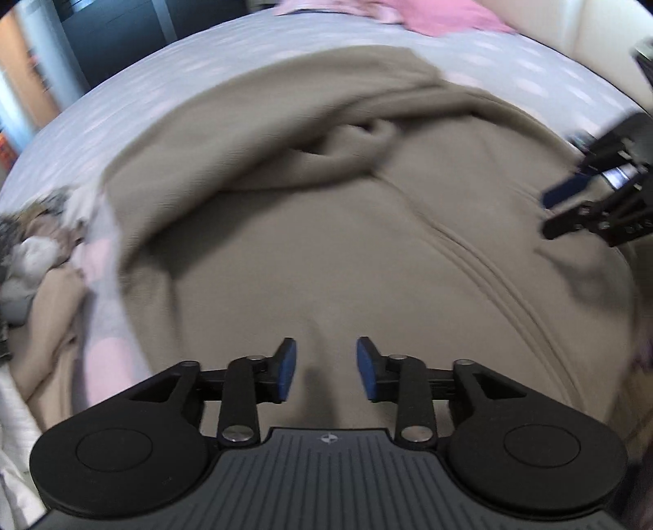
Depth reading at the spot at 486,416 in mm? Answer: The camera is 61 mm from the spot at 486,416.
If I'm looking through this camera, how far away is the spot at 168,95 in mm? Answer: 550 mm from the camera.
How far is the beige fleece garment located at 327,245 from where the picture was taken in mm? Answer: The depth is 251 mm.
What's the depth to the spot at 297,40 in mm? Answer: Depth: 653 mm.
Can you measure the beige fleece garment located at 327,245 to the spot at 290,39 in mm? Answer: Estimated: 755 mm.
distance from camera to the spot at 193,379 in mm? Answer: Maybe 84 mm.
